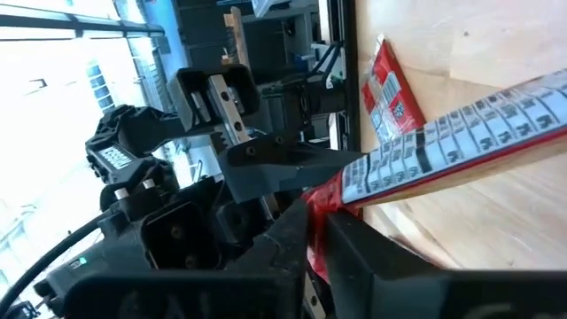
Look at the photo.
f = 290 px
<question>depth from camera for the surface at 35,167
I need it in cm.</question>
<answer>271.9 centimetres</answer>
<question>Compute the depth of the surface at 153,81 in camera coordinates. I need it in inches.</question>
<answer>162.5 inches</answer>
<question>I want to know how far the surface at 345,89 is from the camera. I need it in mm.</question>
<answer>474 millimetres</answer>
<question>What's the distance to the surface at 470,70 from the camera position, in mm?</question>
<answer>235 millimetres</answer>
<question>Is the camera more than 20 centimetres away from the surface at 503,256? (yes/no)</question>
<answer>Yes</answer>
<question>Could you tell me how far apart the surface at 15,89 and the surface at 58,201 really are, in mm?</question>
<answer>1126 millimetres</answer>
